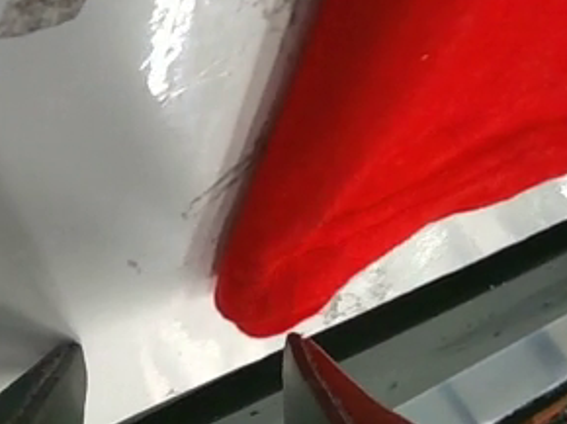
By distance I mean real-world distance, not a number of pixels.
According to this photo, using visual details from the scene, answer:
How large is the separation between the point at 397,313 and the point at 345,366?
27 mm

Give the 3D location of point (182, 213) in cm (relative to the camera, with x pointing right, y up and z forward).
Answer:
(-1.7, 0.0, 12.8)

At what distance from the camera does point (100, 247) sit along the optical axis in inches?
4.76

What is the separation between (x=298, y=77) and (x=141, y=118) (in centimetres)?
2.5

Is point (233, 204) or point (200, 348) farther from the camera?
point (200, 348)

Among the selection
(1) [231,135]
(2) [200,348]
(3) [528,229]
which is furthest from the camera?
(3) [528,229]

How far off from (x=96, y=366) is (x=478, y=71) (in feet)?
0.31

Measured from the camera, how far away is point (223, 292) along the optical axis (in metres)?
0.15

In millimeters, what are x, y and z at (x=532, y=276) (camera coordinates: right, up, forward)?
(101, -27, 328)

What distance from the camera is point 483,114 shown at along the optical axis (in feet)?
0.50

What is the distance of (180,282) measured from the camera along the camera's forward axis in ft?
0.49

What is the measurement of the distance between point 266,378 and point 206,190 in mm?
134

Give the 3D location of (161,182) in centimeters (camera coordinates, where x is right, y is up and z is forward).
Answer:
(-1.9, 0.4, 11.6)

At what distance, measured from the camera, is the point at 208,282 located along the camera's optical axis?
0.518ft

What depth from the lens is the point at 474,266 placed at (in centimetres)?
30.0

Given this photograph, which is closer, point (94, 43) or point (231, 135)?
point (94, 43)

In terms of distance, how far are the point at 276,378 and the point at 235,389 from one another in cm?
1.7

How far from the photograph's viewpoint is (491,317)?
34.6 centimetres

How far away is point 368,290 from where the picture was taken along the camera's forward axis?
228 millimetres

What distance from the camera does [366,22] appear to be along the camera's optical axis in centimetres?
10.2

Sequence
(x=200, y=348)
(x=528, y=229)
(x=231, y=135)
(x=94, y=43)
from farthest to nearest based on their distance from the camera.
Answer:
(x=528, y=229), (x=200, y=348), (x=231, y=135), (x=94, y=43)

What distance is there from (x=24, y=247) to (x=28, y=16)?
0.04 meters
